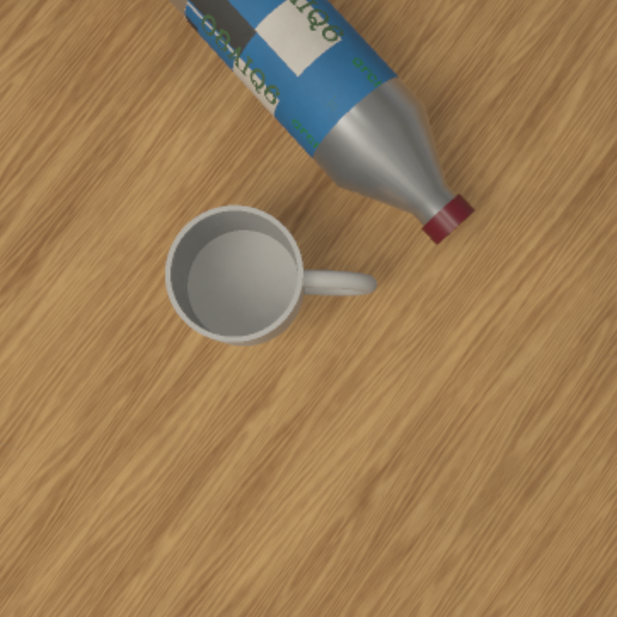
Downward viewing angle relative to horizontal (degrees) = 86
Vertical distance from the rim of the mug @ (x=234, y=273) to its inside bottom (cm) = 6.4
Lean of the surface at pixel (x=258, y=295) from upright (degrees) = 90
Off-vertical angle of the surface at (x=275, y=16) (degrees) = 86
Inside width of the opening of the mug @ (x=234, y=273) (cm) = 6.7
